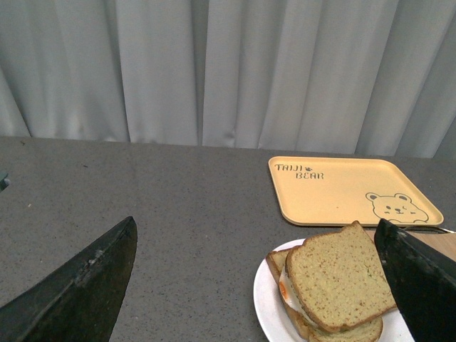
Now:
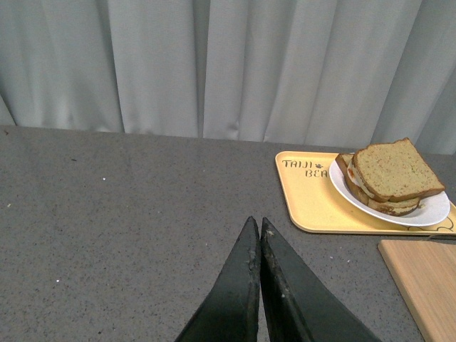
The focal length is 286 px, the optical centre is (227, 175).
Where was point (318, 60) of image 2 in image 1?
[304, 74]
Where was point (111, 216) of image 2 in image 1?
[121, 213]
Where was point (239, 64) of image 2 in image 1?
[234, 78]
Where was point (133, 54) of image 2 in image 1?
[139, 71]
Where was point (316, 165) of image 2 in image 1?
[306, 168]
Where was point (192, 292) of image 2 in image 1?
[195, 275]
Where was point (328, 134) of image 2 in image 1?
[317, 140]
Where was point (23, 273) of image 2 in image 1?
[46, 261]
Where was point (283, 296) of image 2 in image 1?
on the gripper
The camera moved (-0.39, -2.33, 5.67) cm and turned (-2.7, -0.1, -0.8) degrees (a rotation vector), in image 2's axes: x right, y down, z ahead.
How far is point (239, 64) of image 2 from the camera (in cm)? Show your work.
Match in image 1: (234, 78)
Lens distortion: small
Without the rotation = (234, 78) rotated by (2.7, 0.1, 0.8) degrees = (236, 63)
Parallax in x = 236 - 239 = -3 px, too small to triangulate
Depth by eye ≈ 56.9 cm
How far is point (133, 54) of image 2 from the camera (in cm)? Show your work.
Match in image 1: (139, 71)
Lens distortion: small
Without the rotation = (139, 71) rotated by (2.7, 0.1, 0.8) degrees = (139, 54)
Parallax in x = 139 - 133 = 6 px, too small to triangulate
Depth by eye ≈ 56.3 cm
